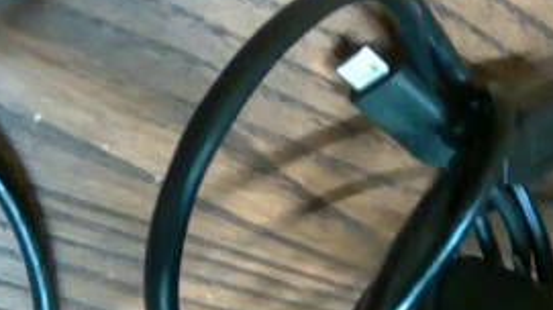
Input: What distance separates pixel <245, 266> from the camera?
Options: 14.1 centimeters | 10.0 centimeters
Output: 14.1 centimeters
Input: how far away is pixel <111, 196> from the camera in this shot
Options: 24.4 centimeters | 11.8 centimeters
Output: 11.8 centimeters
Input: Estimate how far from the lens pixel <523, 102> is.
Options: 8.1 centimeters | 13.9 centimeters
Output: 13.9 centimeters
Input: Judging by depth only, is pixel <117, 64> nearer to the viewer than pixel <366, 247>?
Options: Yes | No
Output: Yes
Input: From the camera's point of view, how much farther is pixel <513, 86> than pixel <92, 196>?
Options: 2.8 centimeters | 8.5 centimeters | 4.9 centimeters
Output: 2.8 centimeters
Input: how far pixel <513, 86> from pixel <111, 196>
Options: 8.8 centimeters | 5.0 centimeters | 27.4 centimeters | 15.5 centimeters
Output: 8.8 centimeters
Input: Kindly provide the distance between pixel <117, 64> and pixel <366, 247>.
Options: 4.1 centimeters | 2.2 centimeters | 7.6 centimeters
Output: 7.6 centimeters
